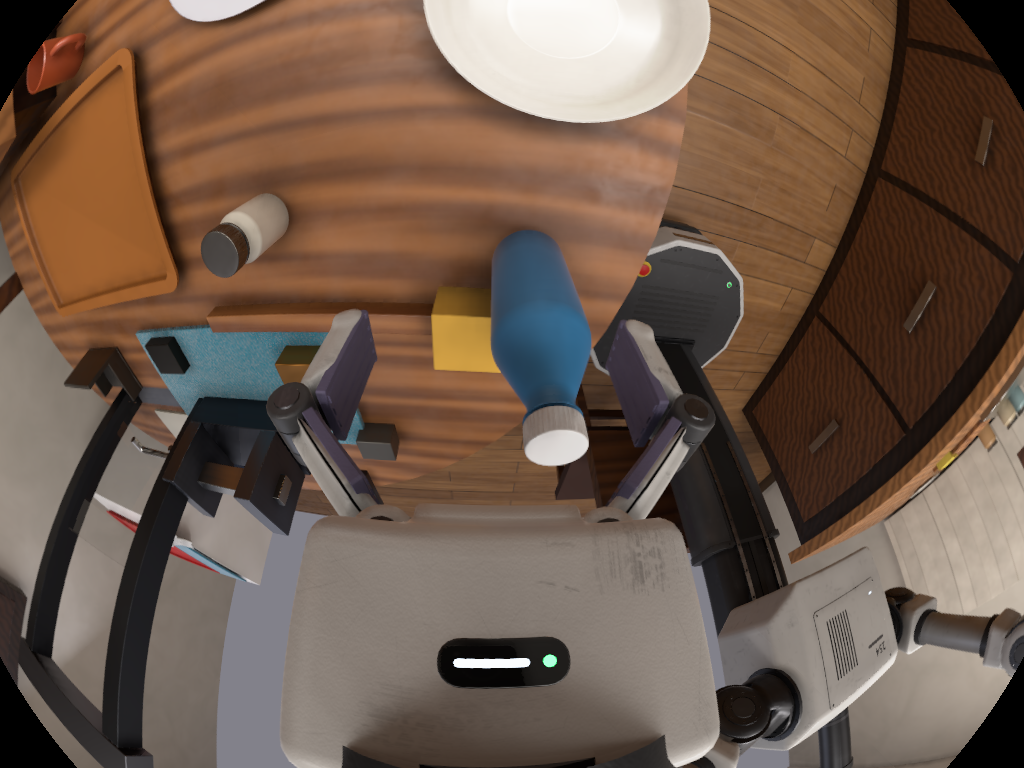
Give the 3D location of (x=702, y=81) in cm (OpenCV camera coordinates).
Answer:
(56.3, -89.5, 64.6)

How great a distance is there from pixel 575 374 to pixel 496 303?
0.08 metres

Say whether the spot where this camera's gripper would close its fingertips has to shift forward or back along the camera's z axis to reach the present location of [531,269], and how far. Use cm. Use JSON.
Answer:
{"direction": "forward", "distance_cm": 11.0}

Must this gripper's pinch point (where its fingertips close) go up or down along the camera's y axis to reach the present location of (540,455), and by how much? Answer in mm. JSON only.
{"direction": "down", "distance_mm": 56}

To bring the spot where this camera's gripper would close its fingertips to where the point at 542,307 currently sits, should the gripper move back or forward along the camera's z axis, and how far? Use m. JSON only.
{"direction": "forward", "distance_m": 0.076}

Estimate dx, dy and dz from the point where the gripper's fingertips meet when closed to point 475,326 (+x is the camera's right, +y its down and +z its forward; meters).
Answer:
(-0.027, -0.035, 0.187)

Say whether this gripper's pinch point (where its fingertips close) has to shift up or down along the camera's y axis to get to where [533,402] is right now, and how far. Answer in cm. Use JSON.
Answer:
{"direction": "down", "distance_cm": 2.9}

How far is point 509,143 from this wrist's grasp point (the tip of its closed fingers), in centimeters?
21.8

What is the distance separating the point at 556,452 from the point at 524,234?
207 mm

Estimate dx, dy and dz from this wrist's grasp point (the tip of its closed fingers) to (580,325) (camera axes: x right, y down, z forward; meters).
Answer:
(0.050, -0.018, 0.081)

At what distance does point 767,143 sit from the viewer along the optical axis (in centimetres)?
75.1

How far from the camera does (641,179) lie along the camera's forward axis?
27.0cm

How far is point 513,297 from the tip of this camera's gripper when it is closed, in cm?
10.0

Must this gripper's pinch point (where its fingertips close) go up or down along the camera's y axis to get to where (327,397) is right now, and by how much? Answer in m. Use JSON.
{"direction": "down", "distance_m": 0.023}

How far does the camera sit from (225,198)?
9.55 inches

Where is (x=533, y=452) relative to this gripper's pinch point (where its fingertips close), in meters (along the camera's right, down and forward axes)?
(0.018, 0.054, 0.044)

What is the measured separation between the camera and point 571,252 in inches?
12.87

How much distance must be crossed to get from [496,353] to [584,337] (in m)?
0.06

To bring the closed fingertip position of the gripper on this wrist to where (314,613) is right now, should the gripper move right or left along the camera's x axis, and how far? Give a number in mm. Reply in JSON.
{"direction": "left", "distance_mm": 23}

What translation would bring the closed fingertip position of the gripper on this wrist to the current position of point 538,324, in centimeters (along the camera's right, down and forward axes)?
(2.3, -1.7, 7.1)
